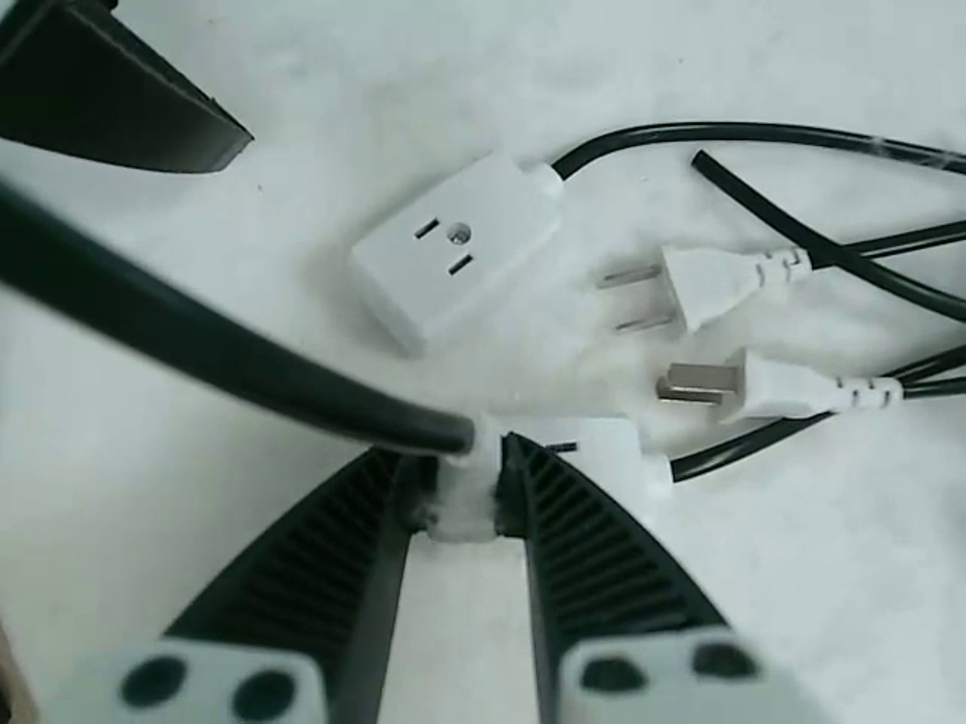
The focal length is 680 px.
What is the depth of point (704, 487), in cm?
16.9
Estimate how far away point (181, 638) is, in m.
0.08
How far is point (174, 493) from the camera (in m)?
0.16
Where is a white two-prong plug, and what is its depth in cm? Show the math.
Location: (756, 385)
Opposite edges: (658, 388), (895, 379)
Span in the image = sqrt((895 - 658)**2 + (388 - 379)**2) = 237 px
Real span ~ 6.0 cm
Distance = focal length * real span / span in the image = 680 * 6.0 / 237 = 17.2 cm
